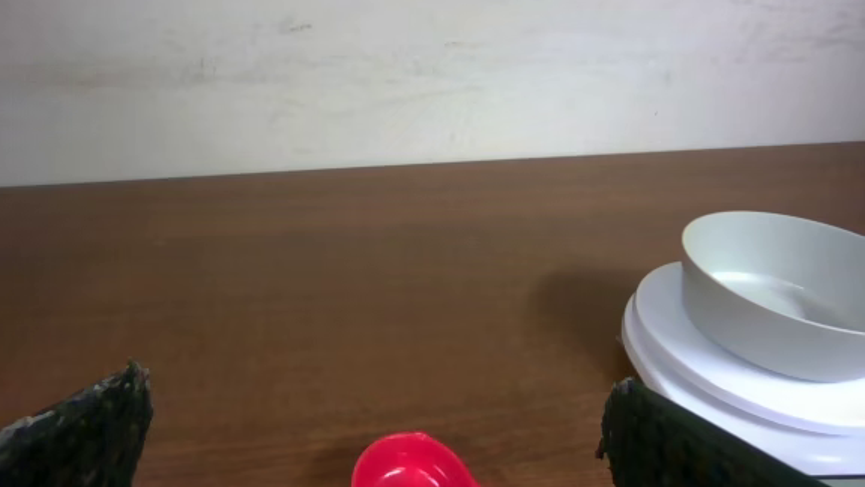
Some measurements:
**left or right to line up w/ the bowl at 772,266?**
Right

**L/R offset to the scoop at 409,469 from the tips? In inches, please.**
0.5in to the right

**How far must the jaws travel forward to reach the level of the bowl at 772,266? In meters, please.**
0.210m

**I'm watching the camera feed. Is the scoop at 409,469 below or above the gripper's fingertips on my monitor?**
Below

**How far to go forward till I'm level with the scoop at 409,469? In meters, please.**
0.091m

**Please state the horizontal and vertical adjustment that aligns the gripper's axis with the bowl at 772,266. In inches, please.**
10.2in to the right, 3.6in down

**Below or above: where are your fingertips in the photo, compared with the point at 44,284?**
Below

